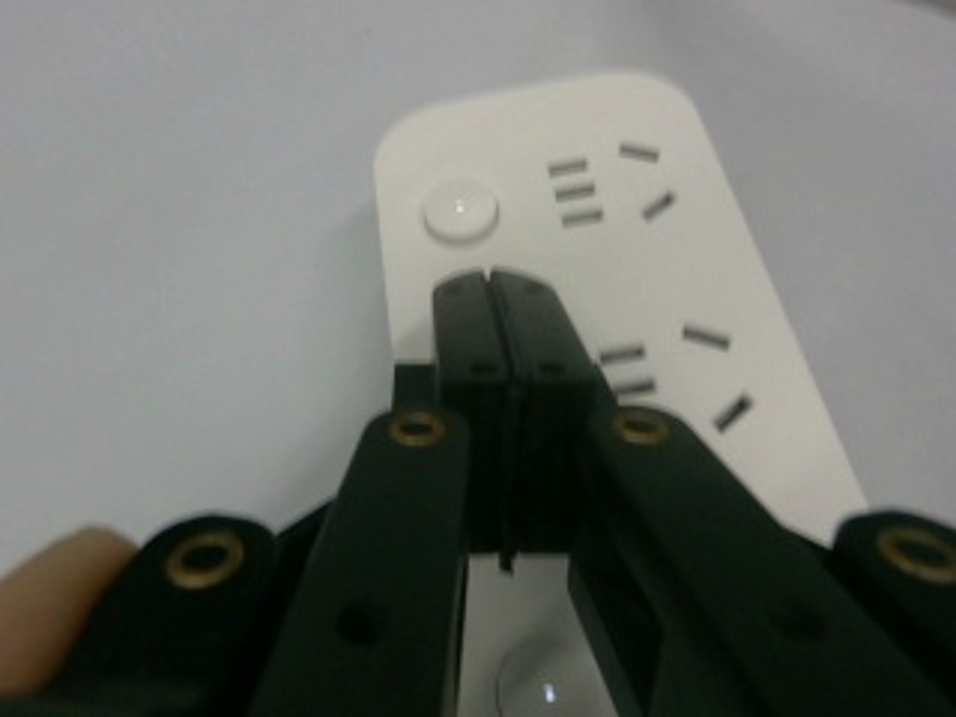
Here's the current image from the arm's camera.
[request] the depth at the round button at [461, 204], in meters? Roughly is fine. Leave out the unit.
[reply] 0.13
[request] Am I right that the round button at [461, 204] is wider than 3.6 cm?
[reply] No
